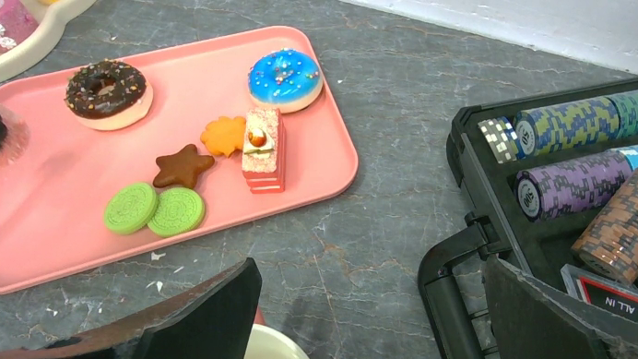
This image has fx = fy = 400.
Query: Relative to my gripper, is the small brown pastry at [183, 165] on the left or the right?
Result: left
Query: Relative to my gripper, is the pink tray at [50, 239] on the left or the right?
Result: left
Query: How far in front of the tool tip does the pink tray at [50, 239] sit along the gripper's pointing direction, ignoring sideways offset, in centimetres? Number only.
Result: 10.3
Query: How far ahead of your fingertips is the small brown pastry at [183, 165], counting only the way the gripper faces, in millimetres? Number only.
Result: 164
